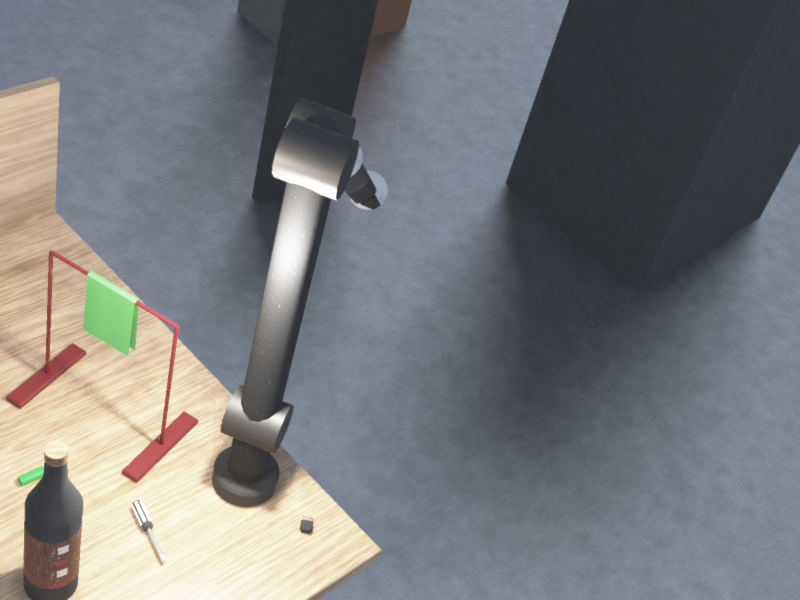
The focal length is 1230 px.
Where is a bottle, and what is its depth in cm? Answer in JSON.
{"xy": [52, 530], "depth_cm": 162.1}
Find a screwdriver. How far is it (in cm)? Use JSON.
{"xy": [146, 524], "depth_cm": 185.2}
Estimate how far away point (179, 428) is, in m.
2.004
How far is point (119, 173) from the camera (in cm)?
346.8
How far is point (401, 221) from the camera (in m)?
3.585
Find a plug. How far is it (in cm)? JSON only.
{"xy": [31, 476], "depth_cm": 187.4}
